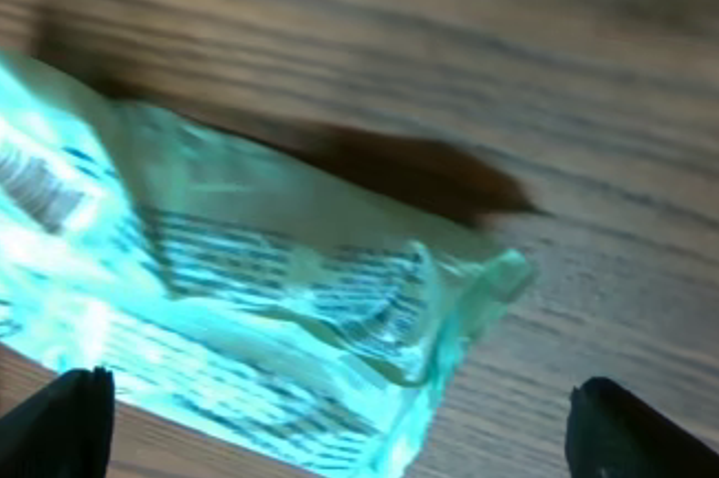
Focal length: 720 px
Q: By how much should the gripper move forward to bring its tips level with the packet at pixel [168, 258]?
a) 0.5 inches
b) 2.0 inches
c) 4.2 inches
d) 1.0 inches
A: b)
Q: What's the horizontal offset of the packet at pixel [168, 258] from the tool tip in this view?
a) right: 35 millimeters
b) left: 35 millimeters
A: b)
